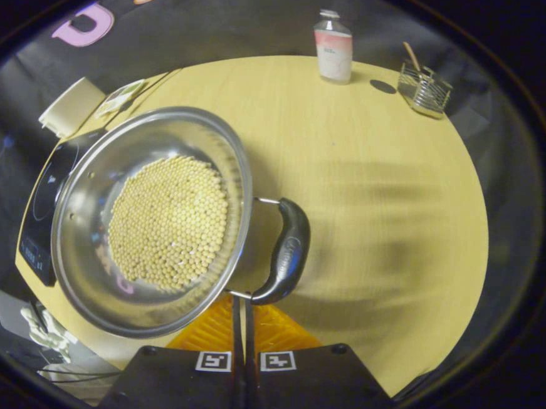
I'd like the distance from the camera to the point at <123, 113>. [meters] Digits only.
0.366
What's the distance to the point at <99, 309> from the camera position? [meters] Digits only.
0.133
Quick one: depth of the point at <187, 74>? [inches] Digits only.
15.9
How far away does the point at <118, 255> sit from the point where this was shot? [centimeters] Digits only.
20.7
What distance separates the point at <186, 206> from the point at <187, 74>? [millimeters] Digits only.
460
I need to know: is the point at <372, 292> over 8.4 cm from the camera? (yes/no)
yes
